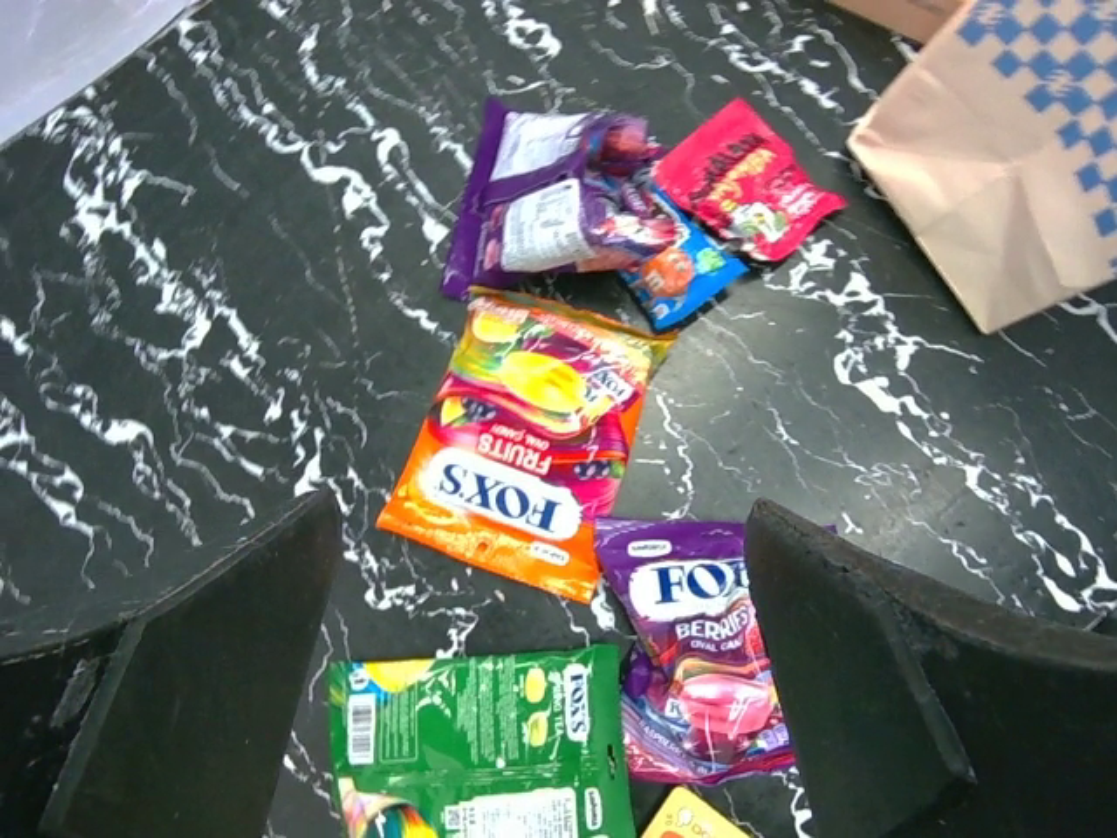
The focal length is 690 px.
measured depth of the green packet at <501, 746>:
15 inches
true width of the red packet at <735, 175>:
4 inches
